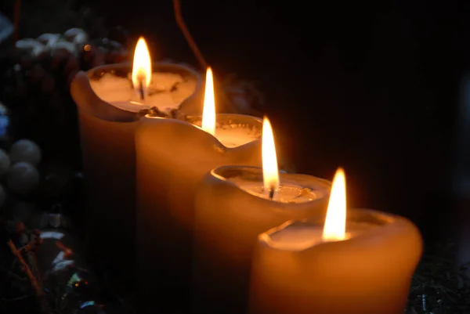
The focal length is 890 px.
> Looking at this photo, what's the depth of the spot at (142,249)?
48.4cm
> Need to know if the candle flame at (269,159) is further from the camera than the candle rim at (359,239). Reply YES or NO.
YES
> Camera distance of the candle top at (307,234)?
38.2cm
